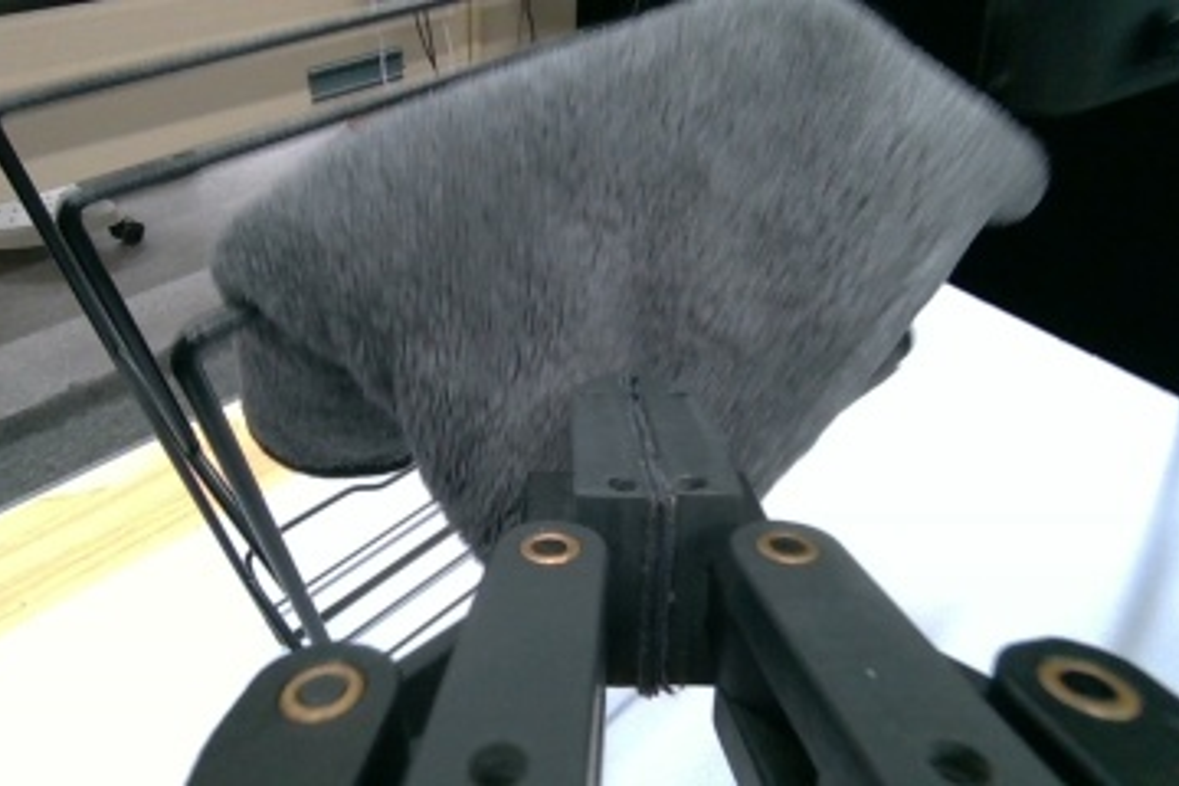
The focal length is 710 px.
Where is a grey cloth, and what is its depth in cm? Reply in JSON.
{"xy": [686, 204], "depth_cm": 14.3}
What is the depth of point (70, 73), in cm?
111.0
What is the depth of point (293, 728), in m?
0.05
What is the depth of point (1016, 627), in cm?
37.0
